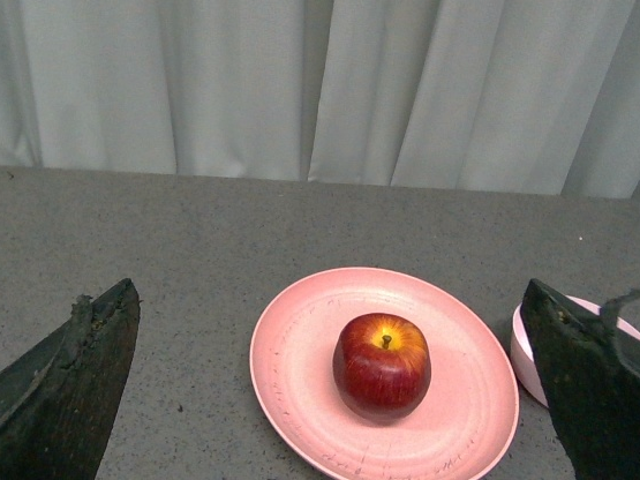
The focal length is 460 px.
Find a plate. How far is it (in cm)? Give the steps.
Pixel: (453, 439)
Endpoints: (251, 373), (512, 373)
Size in the image = 512 - 251 = 261 px
True size ≈ 22.5 cm
Depth = focal length × true size / size in the image = 460 × 22.5 / 261 = 39.7 cm
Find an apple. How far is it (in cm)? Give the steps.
Pixel: (382, 370)
Endpoints: (381, 313), (381, 421)
Size in the image = 421 - 313 = 108 px
True size ≈ 8.2 cm
Depth = focal length × true size / size in the image = 460 × 8.2 / 108 = 34.9 cm
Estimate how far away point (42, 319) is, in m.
0.459
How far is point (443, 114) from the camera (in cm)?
63.8
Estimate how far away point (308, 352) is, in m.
0.429
